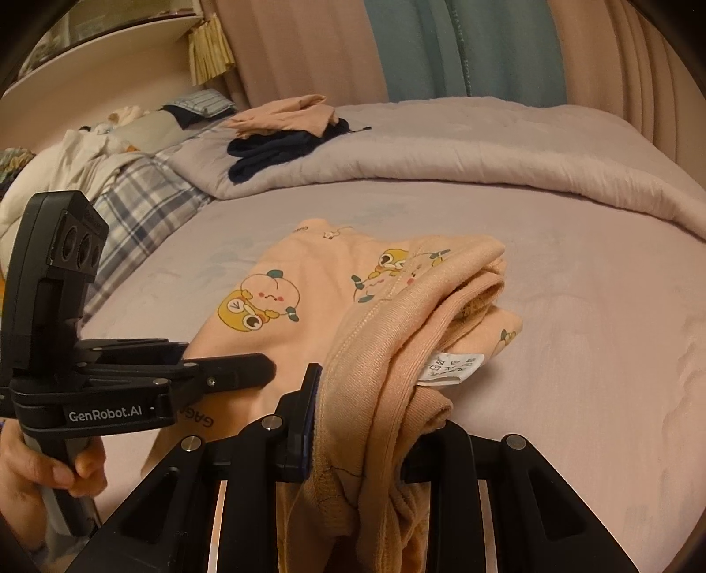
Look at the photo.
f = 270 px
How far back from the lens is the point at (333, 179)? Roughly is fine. I'd estimate 56 cm.
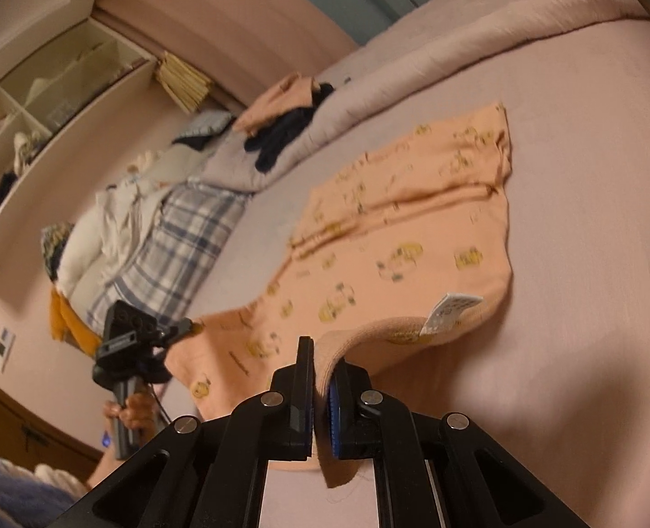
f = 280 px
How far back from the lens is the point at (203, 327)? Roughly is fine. I'd estimate 30 cm.
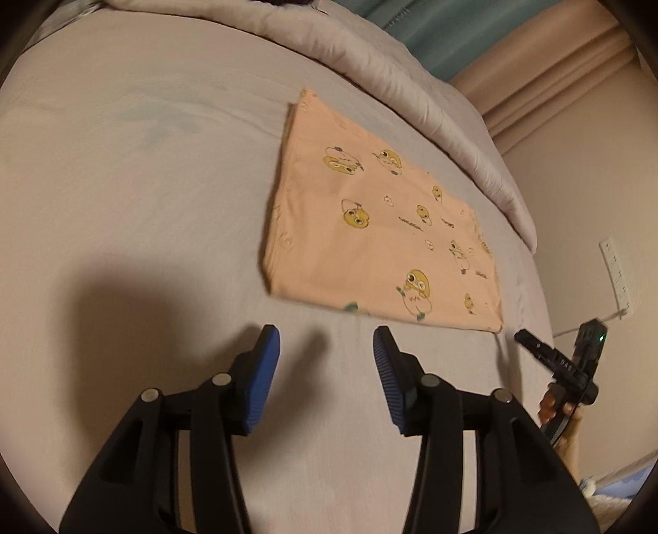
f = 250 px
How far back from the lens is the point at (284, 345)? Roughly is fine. I'd estimate 14 cm.
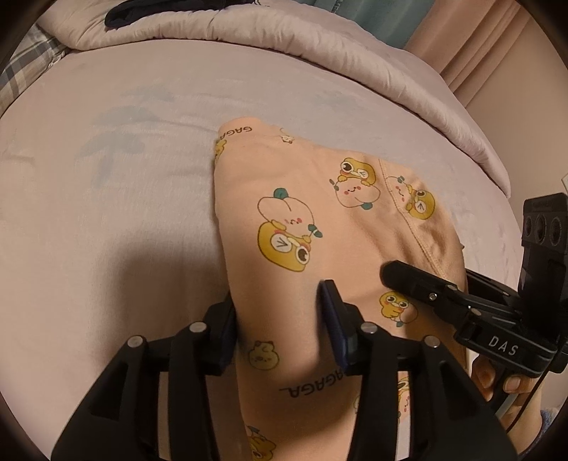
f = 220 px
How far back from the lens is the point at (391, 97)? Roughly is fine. I'd estimate 36 cm.
